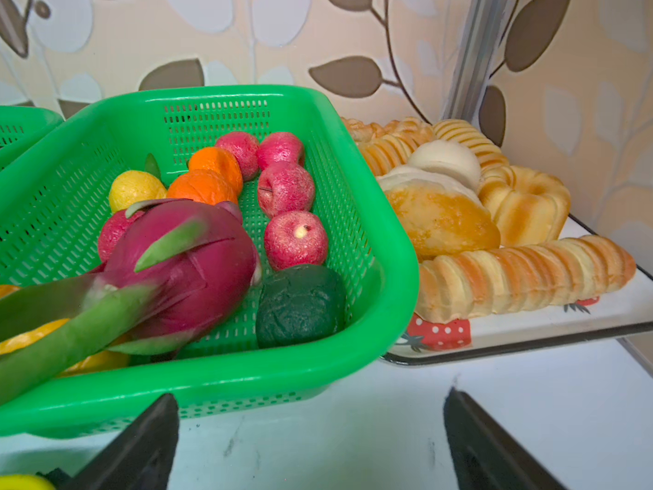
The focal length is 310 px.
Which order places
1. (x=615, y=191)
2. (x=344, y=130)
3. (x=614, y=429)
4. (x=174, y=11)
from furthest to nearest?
1. (x=174, y=11)
2. (x=615, y=191)
3. (x=344, y=130)
4. (x=614, y=429)

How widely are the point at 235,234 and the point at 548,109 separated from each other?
1.269 feet

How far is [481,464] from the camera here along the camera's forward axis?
0.080 meters

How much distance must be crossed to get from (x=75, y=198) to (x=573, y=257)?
425mm

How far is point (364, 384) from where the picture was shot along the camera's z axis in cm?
21.3

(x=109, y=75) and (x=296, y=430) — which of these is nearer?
(x=296, y=430)

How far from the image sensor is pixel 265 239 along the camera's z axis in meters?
0.251

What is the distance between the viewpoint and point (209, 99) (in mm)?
375

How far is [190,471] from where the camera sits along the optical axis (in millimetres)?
173

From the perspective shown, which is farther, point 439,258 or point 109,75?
point 109,75

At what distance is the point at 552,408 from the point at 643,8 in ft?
1.042

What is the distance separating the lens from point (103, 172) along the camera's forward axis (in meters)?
0.306

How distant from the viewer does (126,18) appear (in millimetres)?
363

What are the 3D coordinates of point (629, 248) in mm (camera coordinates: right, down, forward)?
(279, 3, 299)

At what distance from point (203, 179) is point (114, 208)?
9.8 cm

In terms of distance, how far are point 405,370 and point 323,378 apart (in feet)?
0.391

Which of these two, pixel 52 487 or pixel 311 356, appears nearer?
pixel 311 356

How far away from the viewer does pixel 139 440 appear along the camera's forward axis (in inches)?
2.87

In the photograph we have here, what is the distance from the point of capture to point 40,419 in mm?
99

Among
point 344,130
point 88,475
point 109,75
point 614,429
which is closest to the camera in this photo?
point 88,475

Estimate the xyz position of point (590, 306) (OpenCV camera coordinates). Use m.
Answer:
(0.207, 0.045, 0.255)

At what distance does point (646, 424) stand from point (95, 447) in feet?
1.089

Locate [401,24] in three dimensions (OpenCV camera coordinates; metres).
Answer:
(0.102, -0.285, 0.422)
